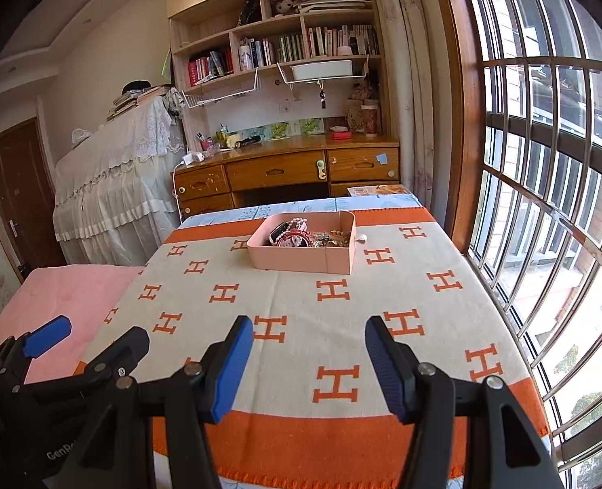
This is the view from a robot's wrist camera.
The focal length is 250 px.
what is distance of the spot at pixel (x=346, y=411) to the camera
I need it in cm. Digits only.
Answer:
19.9
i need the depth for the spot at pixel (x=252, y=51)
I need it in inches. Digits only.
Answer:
43.3
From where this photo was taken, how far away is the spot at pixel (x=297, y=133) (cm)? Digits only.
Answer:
151.8
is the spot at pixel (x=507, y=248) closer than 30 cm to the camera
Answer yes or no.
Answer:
No.
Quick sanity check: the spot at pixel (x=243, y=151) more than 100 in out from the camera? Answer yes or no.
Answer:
No.
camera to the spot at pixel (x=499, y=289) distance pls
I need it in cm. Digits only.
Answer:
65.5
